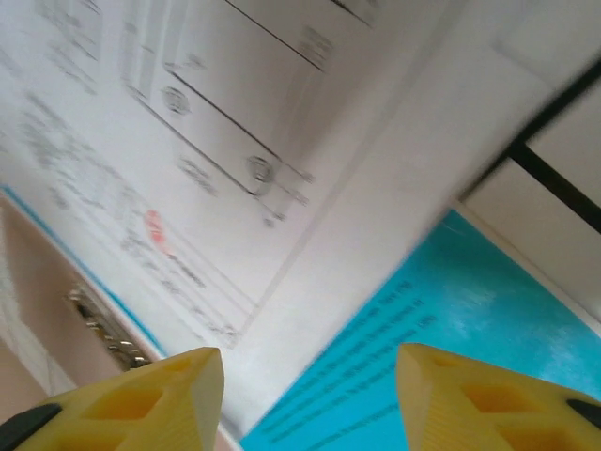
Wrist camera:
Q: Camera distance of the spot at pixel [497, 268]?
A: approximately 9.4 cm
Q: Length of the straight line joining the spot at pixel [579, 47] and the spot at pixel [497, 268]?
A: approximately 5.1 cm
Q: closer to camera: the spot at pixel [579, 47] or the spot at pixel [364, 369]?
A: the spot at pixel [579, 47]
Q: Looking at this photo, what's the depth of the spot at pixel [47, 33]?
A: approximately 16.2 cm
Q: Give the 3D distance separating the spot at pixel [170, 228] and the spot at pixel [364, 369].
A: approximately 10.6 cm
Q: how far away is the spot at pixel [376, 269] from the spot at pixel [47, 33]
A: approximately 17.4 cm
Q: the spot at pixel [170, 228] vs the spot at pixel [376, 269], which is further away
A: the spot at pixel [170, 228]
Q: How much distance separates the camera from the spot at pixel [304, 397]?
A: approximately 17.2 cm
